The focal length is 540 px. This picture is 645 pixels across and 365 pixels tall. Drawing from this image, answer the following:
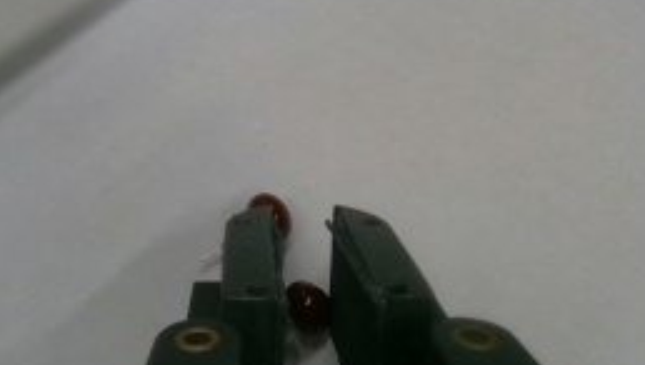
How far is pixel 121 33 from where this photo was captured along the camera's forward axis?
0.467ft

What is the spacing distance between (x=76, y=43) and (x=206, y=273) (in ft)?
0.24

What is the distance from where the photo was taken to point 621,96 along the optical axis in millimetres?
162

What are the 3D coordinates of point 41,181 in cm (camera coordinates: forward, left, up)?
(11.7, 6.4, 0.1)

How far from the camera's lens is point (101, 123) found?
0.13m

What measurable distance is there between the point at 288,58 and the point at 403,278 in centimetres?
9.1

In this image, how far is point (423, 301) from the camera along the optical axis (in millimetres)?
67

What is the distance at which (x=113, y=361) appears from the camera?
10.1 cm

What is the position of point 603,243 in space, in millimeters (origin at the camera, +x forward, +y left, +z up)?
(137, -66, -15)

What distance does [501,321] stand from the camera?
0.12 m

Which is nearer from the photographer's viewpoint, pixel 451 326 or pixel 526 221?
pixel 451 326

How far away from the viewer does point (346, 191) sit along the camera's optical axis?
131 millimetres

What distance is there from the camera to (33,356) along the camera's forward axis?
99mm

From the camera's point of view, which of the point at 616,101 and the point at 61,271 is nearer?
the point at 61,271

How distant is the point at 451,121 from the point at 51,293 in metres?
0.11

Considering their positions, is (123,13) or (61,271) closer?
(61,271)

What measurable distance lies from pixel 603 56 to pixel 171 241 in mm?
133

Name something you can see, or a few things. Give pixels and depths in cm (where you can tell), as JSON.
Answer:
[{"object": "thin pale wire", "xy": [211, 256]}, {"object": "small dark red bead", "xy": [306, 306], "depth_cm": 9.8}]
